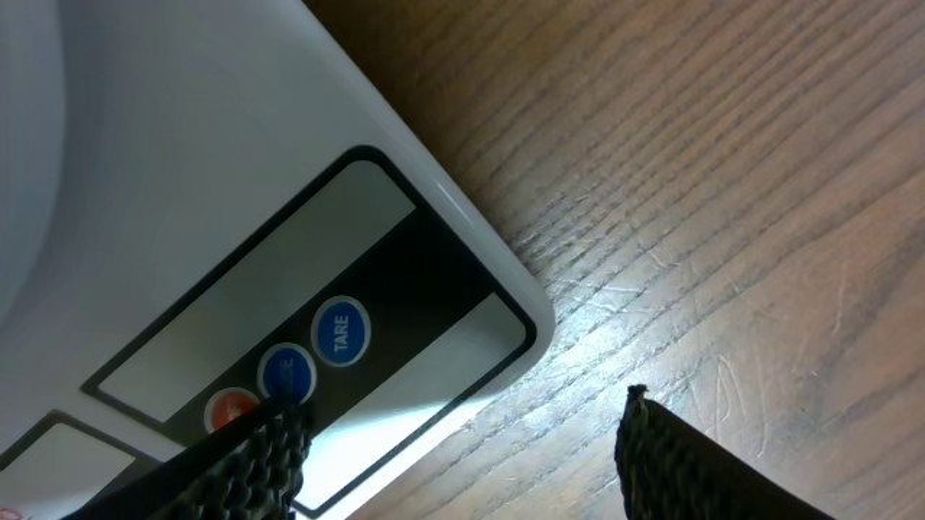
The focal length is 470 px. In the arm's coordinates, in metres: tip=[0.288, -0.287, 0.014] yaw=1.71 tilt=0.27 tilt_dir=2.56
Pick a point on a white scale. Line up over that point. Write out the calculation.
White scale: pixel (246, 236)
Going straight down, the gripper lands at: (455, 408)
Offset right in the picture ≈ -0.037 m
Offset up in the picture ≈ 0.040 m
Picture right, in the arm's axes = (cos(yaw), sin(yaw)) = (cos(1.71), sin(1.71)) = (-0.139, 0.990)
Picture up, in the arm's axes = (-sin(yaw), cos(yaw)) = (-0.990, -0.139)
Move = offset right · picture right + offset up · picture up = -0.037 · (-0.139, 0.990) + 0.040 · (-0.990, -0.139) = (-0.034, -0.042) m
New position = tip + move = (0.288, -0.287) + (-0.034, -0.042) = (0.254, -0.329) m
Distance to move = √((-0.034)² + (-0.042)²) = 0.054 m
Lined up before moving (within 0.02 m)? 0.054 ≥ 0.02, so no
